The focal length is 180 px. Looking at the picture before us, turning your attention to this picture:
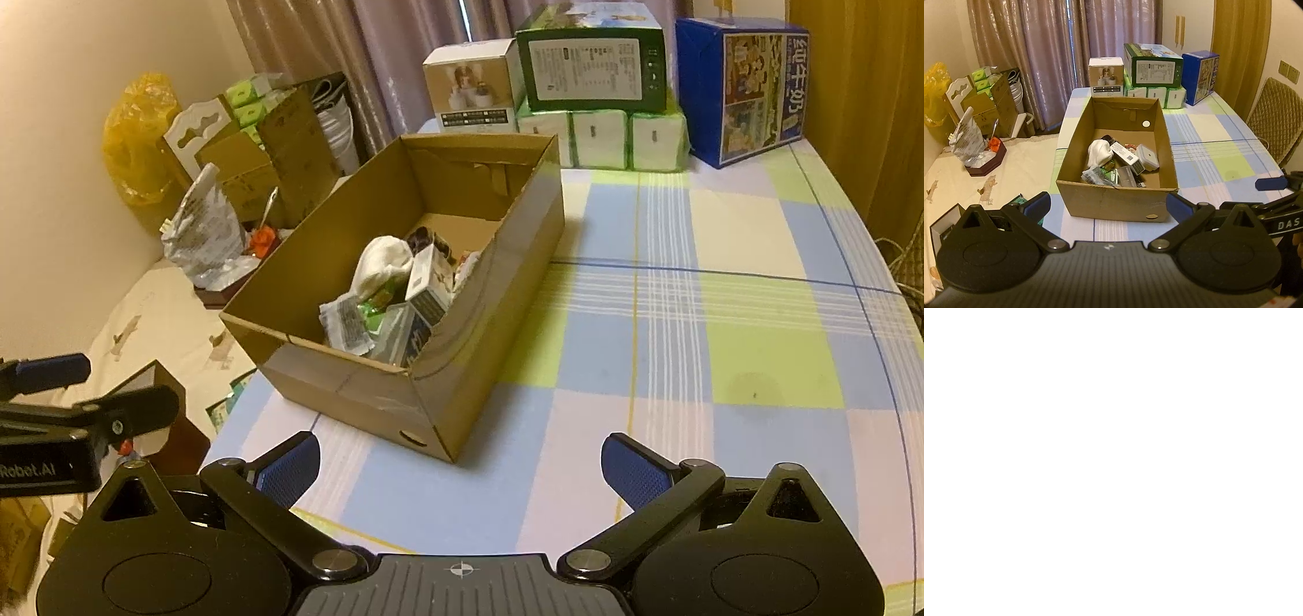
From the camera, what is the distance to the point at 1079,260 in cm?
5.1

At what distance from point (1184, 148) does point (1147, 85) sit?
0.285m

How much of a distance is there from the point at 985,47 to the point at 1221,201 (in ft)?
7.050

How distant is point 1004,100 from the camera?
3.621 ft

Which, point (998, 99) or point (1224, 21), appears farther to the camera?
point (998, 99)

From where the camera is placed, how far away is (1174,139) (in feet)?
1.878

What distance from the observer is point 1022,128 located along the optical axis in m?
1.342

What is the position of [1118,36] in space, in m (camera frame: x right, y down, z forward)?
(0.083, -1.019, 1.345)

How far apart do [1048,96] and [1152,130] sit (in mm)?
1447

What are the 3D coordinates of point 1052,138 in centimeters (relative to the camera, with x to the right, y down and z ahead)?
(-34.0, -6.6, 102.2)

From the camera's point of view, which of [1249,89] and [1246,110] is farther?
[1246,110]

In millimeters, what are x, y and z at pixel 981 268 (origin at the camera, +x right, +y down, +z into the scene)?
(-42, 40, 37)

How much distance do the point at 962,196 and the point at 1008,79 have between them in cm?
103.0

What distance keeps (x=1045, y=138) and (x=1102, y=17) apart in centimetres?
115.5

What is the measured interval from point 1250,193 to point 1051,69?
1.787 m

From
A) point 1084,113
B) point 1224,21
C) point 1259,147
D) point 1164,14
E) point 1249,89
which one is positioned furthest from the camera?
point 1164,14

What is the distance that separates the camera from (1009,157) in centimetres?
93.4

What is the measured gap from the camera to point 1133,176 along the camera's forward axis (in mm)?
419

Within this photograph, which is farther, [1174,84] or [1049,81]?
[1049,81]

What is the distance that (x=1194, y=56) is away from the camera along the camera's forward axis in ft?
1.952

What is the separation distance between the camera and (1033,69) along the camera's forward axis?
1.482 m

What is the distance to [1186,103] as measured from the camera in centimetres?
74.9

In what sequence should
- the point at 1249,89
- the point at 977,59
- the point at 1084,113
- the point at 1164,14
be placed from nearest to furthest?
the point at 1084,113 → the point at 1249,89 → the point at 1164,14 → the point at 977,59
